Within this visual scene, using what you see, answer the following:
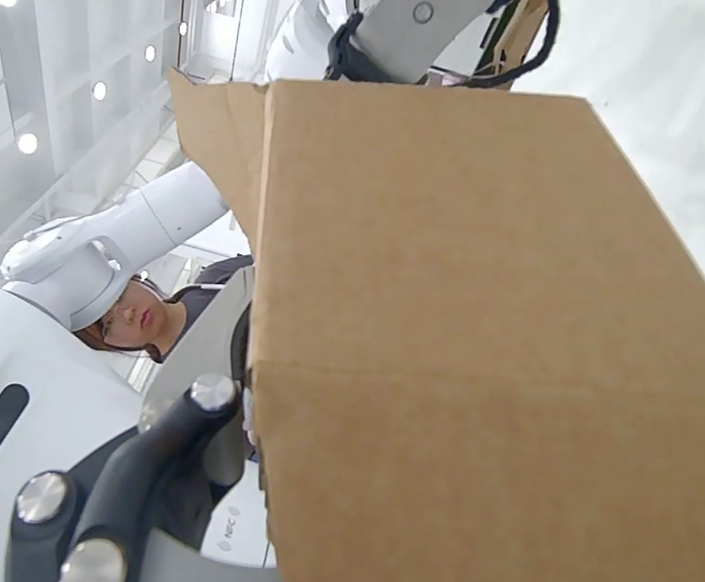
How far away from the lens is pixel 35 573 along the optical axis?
0.060 m

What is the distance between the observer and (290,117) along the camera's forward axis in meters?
0.098

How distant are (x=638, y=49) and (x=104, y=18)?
6.543 metres

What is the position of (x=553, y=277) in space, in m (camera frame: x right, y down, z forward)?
(0.034, -0.003, 0.081)

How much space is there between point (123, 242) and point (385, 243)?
51.2 centimetres

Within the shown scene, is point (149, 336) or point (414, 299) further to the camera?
point (149, 336)

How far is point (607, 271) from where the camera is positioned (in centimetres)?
8.3

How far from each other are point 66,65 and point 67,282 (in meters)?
5.783

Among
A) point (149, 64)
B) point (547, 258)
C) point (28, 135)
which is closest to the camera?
point (547, 258)

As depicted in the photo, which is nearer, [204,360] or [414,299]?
[414,299]

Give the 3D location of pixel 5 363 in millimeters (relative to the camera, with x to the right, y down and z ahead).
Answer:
(-293, 63, 338)

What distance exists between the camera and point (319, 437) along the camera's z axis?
60 millimetres

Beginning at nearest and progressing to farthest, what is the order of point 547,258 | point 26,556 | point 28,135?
point 26,556
point 547,258
point 28,135

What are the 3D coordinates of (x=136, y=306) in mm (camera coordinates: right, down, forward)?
(-423, 30, 827)

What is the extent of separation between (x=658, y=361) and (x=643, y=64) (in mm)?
400

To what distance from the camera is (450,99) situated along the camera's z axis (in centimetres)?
11.0

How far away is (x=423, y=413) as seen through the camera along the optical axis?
0.064m

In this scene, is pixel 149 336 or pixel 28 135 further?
pixel 28 135

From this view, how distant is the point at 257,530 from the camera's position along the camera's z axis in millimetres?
423

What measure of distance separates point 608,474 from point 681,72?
0.378 m

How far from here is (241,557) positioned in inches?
15.94

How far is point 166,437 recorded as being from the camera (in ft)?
0.240

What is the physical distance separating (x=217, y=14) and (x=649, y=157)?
24.751 ft
